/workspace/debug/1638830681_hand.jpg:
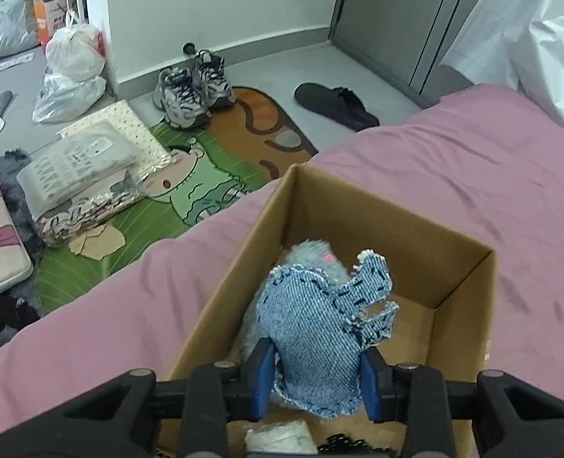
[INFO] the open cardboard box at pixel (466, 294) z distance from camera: 253 mm
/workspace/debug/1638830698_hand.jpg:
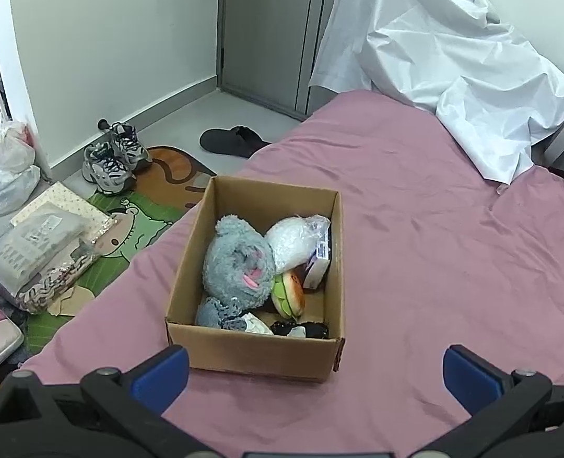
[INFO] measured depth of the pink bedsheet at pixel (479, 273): 481 mm
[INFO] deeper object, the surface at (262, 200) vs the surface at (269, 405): The surface at (262, 200)
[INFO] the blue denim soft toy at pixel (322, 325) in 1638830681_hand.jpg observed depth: 135 mm
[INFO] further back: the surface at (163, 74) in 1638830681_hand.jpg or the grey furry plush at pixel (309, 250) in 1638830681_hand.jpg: The surface at (163, 74) in 1638830681_hand.jpg
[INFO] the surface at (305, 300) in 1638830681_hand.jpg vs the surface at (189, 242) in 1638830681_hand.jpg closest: The surface at (305, 300) in 1638830681_hand.jpg
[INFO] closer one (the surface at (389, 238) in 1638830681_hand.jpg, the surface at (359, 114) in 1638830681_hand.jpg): The surface at (389, 238) in 1638830681_hand.jpg
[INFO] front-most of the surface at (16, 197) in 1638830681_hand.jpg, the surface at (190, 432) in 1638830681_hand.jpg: The surface at (190, 432) in 1638830681_hand.jpg
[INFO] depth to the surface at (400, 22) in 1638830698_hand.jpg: 823 mm
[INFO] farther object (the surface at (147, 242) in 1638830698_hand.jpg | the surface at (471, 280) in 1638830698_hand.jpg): The surface at (147, 242) in 1638830698_hand.jpg
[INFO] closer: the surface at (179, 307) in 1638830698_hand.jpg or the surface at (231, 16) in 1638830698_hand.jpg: The surface at (179, 307) in 1638830698_hand.jpg
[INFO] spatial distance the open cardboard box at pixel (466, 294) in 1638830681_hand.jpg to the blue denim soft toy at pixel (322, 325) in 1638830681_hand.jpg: 166 mm
